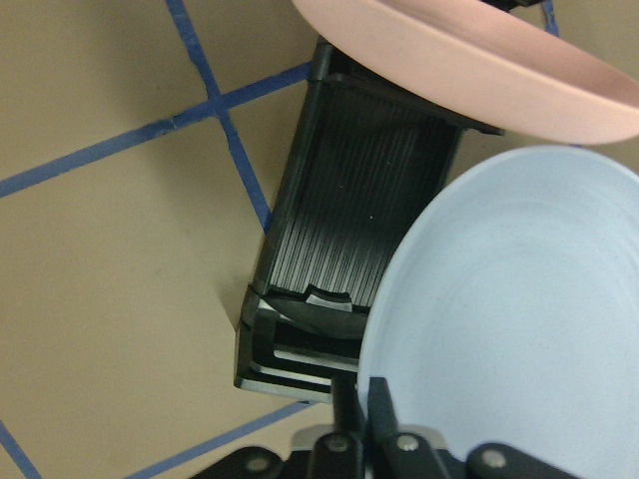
Input: Estimate how far from the lens point x=237, y=432 is.
Output: 15.8 inches
Input: Would you say point x=31, y=122 sits under 8.5 inches away from the camera?
Output: no
Input: how far is point x=466, y=462 from point x=31, y=122 in real life
Output: 13.5 inches
Input: Tell me the distance from the viewpoint to point x=399, y=347.
Output: 7.2 inches
Input: checking depth order, point x=466, y=462 or point x=384, y=51 nearer the camera?
Output: point x=466, y=462
Input: Could you estimate how far point x=274, y=371 is from the camera?
Output: 12.9 inches
Input: Depth estimate for point x=584, y=125, please.
Output: 6.7 inches
Input: Roughly how far is point x=584, y=125 from point x=274, y=371 in the actual scene?
Output: 9.7 inches
